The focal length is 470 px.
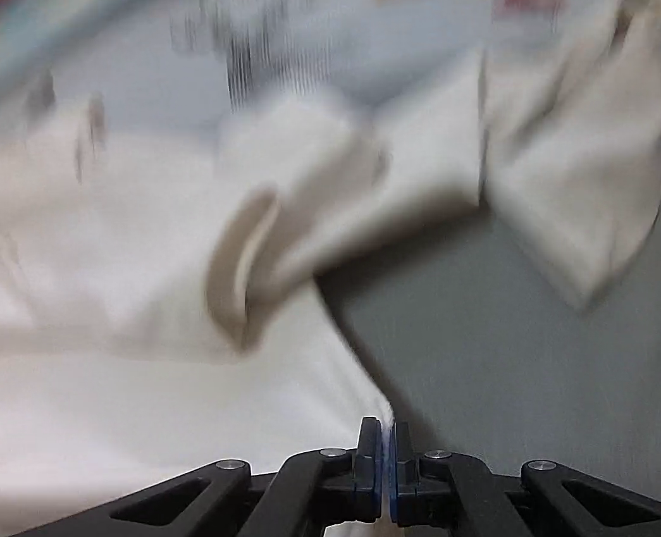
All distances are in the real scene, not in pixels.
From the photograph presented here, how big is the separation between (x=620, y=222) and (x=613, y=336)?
0.235 feet

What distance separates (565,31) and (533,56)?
0.052 metres

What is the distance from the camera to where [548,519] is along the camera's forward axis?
0.219ft

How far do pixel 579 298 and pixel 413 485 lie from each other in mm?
186

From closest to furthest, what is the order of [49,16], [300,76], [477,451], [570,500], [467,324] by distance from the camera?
[570,500] → [477,451] → [467,324] → [300,76] → [49,16]

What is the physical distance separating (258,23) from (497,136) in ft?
0.998

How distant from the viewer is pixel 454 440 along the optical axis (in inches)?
8.48

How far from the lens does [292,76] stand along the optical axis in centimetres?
38.1

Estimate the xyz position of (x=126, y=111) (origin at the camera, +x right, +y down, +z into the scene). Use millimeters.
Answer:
(-210, -163, 435)

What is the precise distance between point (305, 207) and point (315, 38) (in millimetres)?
236

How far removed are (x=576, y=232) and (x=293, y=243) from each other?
0.518 ft

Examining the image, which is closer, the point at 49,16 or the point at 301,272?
the point at 301,272

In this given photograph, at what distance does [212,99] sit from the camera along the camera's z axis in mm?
397

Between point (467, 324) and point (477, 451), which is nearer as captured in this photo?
point (477, 451)

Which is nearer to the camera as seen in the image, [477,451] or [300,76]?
[477,451]

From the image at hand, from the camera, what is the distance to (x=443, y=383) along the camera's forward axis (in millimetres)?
231

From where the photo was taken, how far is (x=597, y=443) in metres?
0.193

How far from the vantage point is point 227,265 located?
24.1 cm

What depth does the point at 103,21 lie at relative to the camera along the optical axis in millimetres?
592

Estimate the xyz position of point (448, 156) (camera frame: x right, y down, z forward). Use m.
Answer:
(0.069, -0.068, 0.271)

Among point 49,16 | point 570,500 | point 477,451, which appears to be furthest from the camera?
point 49,16

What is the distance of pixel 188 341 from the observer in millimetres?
247

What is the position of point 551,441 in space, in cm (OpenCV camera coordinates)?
(10.7, 8.3, 20.1)
